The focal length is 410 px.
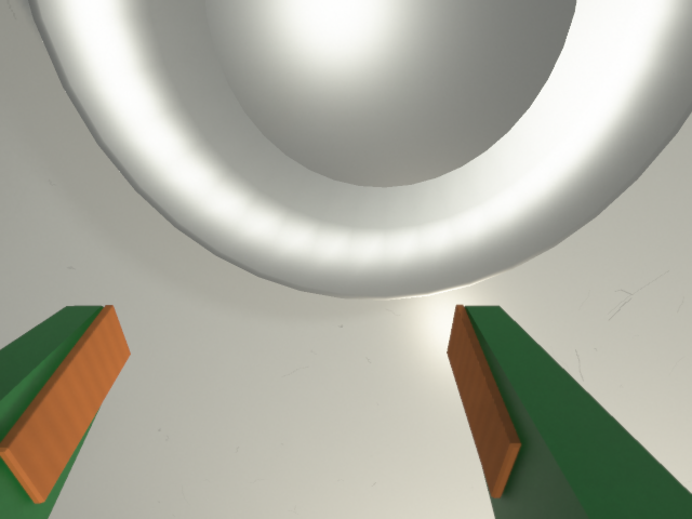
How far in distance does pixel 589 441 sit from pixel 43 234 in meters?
0.230

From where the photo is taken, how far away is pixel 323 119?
17.1 centimetres

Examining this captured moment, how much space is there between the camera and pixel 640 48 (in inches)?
6.05

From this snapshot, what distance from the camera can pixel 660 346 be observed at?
0.258m

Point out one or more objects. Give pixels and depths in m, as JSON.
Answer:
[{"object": "plate", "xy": [375, 125], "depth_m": 0.173}]

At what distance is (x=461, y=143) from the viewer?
0.587 feet

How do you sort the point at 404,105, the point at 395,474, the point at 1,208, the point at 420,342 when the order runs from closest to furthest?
the point at 404,105 < the point at 1,208 < the point at 420,342 < the point at 395,474

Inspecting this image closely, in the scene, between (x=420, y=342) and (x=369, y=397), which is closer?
(x=420, y=342)

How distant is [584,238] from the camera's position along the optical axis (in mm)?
213

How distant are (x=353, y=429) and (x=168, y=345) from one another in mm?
137

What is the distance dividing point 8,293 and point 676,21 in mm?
317

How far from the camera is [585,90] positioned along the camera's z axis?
0.165 metres

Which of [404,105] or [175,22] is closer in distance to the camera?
[175,22]

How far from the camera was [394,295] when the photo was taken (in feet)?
0.651

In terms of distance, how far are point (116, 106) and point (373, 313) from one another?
0.508ft

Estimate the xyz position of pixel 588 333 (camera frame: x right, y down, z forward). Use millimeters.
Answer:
(146, 45, 249)

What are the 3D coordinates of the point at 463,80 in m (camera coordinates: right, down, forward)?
(0.047, -0.071, 0.165)

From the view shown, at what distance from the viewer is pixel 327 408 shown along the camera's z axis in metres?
0.275
